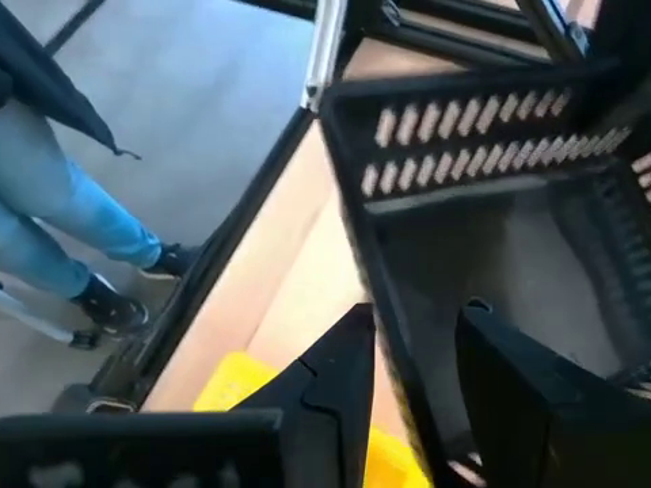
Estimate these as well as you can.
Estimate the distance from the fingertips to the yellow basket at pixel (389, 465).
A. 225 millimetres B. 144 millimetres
A
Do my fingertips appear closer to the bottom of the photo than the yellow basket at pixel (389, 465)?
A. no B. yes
A
